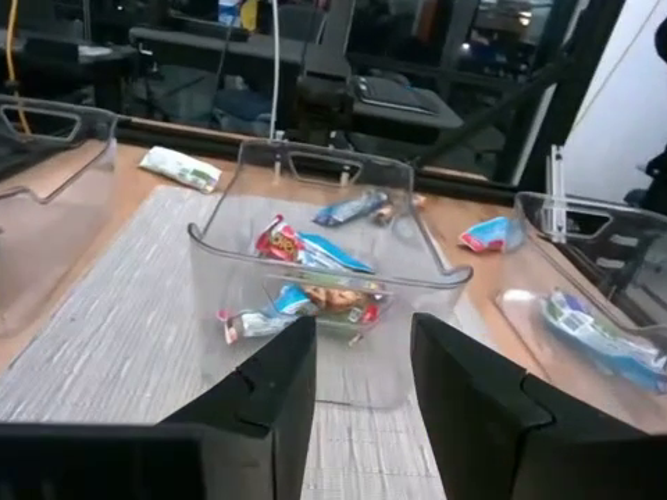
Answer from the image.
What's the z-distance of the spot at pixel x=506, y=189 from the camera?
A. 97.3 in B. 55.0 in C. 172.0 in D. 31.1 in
D. 31.1 in
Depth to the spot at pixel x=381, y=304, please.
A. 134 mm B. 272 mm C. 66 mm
B. 272 mm
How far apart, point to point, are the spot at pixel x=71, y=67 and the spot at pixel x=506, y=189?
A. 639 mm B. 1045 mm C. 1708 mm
C. 1708 mm
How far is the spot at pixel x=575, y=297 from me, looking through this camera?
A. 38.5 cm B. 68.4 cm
A. 38.5 cm
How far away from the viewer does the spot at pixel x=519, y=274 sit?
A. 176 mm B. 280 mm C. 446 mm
C. 446 mm
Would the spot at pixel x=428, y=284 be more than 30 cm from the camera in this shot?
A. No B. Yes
A. No
